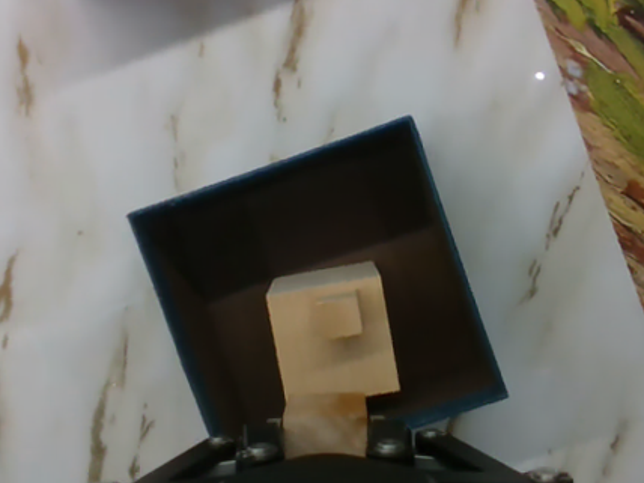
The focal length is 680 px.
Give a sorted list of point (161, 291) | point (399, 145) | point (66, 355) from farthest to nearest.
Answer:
point (66, 355) → point (399, 145) → point (161, 291)

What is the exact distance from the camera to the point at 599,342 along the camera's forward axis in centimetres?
39.9

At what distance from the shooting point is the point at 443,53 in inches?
15.19

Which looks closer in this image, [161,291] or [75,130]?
[161,291]

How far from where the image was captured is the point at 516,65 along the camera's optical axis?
385mm

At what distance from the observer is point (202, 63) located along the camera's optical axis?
0.391 meters

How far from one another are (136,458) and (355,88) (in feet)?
0.844

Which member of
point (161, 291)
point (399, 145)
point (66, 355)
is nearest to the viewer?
point (161, 291)

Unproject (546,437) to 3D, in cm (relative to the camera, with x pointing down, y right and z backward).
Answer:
(11.7, 13.5, -40.6)

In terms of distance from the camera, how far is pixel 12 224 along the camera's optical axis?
40.4 centimetres

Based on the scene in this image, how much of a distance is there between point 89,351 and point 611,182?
1.057 feet

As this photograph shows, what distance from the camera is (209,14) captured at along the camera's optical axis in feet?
1.273

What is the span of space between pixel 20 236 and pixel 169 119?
11.2 centimetres

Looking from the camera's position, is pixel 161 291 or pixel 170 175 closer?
pixel 161 291

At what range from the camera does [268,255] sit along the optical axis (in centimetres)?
39.8

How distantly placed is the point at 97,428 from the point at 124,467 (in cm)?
2.9

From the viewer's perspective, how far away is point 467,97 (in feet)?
1.272

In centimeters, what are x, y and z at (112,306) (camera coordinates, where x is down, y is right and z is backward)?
(3.8, -12.4, -40.7)

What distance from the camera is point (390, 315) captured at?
0.398 metres

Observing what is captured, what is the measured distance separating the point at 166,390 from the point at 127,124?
0.521ft

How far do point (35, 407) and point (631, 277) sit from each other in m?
0.362

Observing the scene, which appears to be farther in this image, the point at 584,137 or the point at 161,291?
the point at 584,137

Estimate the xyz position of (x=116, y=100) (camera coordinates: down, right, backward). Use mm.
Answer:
(-81, -118, -395)
